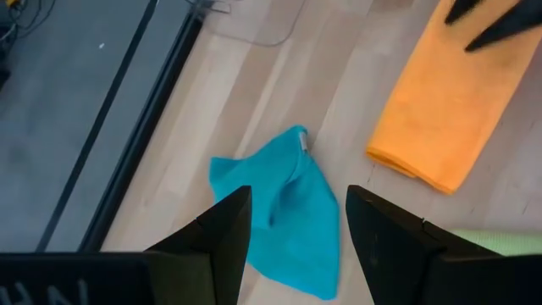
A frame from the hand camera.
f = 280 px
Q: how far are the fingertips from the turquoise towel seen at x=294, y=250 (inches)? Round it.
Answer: 8 inches
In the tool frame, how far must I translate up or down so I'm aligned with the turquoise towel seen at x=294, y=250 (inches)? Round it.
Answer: Down 5 inches
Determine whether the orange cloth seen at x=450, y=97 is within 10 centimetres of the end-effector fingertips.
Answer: No
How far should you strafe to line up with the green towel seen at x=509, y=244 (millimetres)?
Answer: Right 202 millimetres
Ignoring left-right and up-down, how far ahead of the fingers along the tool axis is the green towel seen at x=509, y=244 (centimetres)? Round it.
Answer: 11 centimetres
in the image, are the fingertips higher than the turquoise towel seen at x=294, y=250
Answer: Yes
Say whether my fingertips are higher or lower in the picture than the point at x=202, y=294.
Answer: Higher
